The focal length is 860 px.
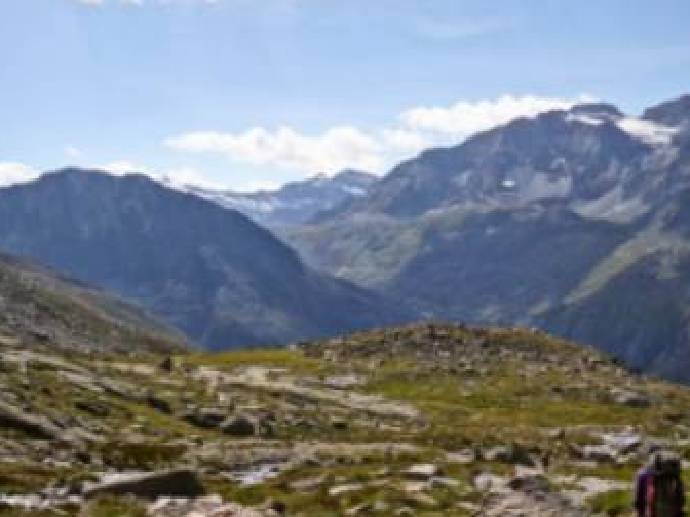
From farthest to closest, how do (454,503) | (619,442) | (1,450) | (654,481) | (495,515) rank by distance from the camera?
(619,442), (1,450), (454,503), (495,515), (654,481)

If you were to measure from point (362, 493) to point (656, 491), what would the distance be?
64.4 feet

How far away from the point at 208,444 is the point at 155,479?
106ft

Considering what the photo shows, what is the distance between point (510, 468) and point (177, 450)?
2403cm

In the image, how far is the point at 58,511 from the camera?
101ft

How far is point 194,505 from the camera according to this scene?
33041mm

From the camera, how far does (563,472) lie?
53.4m

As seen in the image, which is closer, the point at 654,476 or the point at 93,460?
the point at 654,476

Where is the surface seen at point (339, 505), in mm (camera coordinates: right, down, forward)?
(-223, 11083, 37847)

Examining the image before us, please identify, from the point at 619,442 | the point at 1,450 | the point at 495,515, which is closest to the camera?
the point at 495,515

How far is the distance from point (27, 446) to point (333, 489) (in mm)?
23506

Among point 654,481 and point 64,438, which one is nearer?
point 654,481

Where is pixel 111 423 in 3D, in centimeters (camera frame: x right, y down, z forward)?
(-2049, 1459, 7514)

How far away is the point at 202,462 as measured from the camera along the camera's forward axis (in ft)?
193

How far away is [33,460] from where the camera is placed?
162ft

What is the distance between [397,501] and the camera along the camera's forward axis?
3746cm

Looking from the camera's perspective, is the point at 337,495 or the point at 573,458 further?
the point at 573,458

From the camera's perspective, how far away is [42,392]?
7762 centimetres

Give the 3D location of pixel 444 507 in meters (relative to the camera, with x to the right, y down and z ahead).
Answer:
(4.37, 10.95, 37.01)

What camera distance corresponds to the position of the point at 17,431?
61.1m

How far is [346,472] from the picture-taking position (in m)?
49.5

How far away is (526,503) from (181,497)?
15549 millimetres

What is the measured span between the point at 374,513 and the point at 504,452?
28576 mm
